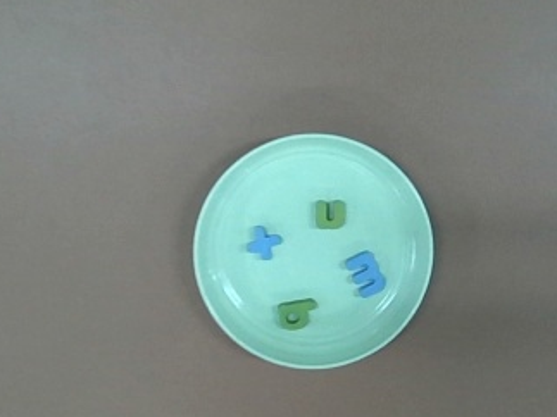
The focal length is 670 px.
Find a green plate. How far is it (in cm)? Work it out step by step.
Pixel: (311, 281)
Endpoints: (194, 251), (431, 251)
Size in the image = 431 - 194 = 237 px
True size ~ 20.0 cm
Distance = focal length * true size / size in the image = 670 * 20.0 / 237 = 56.5 cm
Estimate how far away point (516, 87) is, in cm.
56.4
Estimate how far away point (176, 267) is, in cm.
58.7
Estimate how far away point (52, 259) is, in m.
0.59
